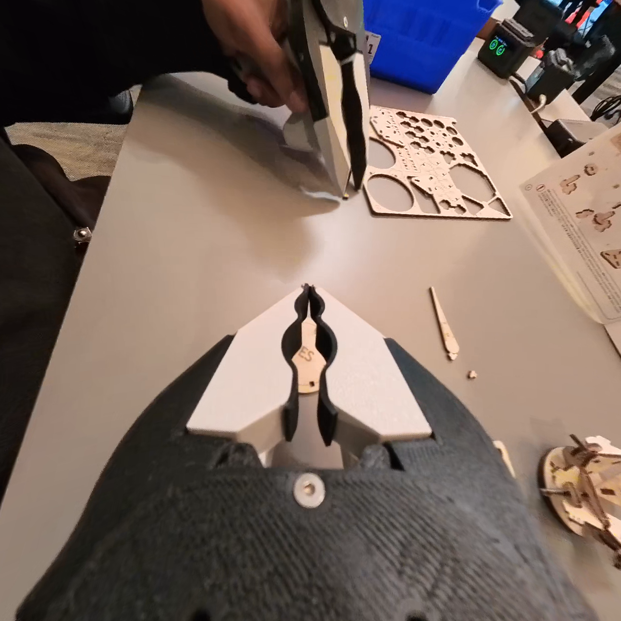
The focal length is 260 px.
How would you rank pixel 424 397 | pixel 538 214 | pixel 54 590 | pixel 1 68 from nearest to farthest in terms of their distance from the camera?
pixel 54 590 → pixel 424 397 → pixel 1 68 → pixel 538 214

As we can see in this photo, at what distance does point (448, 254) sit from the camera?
0.256 metres

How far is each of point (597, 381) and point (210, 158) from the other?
39.9 cm

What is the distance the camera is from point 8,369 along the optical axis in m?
0.140

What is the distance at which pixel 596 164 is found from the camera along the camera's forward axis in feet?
0.871

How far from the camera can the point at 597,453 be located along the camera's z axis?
0.164 meters

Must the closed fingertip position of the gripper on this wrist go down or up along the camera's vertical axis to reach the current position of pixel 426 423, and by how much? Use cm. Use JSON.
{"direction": "down", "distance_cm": 4.3}

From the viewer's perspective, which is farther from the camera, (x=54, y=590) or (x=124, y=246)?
(x=124, y=246)

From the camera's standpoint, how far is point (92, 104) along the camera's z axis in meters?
0.265

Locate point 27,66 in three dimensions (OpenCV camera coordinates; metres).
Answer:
(-0.236, -0.203, 0.217)

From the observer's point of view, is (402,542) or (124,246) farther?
(124,246)

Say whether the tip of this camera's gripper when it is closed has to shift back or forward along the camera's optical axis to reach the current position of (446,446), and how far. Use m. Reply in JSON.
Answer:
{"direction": "back", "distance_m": 0.091}

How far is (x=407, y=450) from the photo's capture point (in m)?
0.060

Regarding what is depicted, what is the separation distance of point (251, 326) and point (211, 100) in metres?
0.286

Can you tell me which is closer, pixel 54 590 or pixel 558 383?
pixel 54 590

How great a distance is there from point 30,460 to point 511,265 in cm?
39.2

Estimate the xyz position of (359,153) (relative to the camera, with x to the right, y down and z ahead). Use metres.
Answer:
(0.045, -0.144, 0.240)

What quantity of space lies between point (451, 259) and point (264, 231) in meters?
0.180

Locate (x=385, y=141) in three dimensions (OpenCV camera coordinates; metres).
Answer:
(0.087, -0.198, 0.305)

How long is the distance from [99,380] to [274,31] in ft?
0.883

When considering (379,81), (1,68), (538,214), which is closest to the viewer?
(1,68)

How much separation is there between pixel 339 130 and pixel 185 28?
0.522 ft

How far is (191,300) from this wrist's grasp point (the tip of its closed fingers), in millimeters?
83

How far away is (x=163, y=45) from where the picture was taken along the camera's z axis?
0.745ft

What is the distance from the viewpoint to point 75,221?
8.84 inches

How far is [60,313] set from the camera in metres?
0.160

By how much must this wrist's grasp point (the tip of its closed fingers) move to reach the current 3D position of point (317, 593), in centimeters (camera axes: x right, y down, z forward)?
(0.1, 5.6, -11.4)
